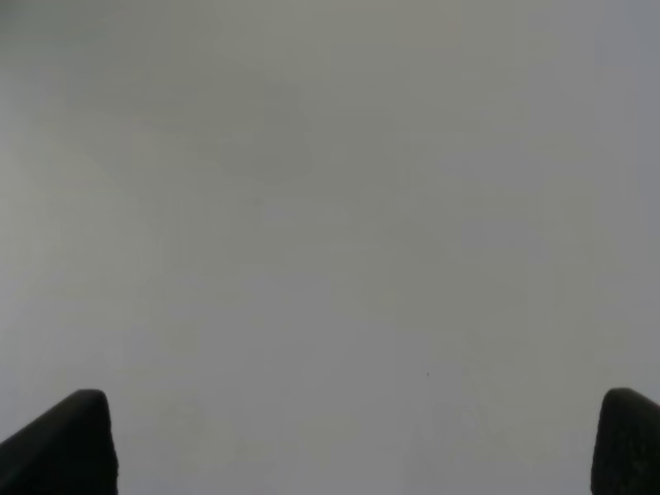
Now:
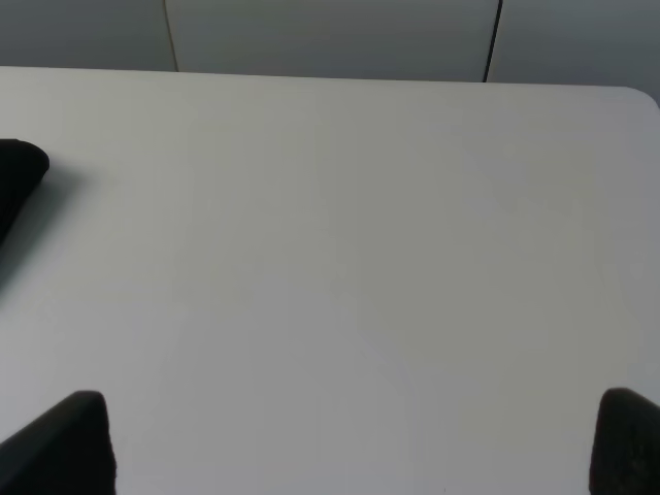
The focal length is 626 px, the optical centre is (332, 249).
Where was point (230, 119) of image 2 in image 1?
out of view
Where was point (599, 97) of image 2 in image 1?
out of view
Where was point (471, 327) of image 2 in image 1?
[472, 198]
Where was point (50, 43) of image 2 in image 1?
out of view
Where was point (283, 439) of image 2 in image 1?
[244, 310]
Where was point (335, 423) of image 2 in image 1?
[304, 297]
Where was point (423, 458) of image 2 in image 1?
[395, 344]
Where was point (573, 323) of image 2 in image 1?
[588, 204]
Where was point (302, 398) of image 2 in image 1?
[270, 266]
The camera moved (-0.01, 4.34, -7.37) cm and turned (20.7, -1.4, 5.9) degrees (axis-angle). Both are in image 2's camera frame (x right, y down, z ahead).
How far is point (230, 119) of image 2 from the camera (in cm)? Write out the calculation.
In image 1: out of view, so can't triangulate
Estimated depth ~ 60.8 cm
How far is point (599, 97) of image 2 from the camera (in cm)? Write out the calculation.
In image 1: out of view, so can't triangulate
Estimated depth ~ 64.5 cm
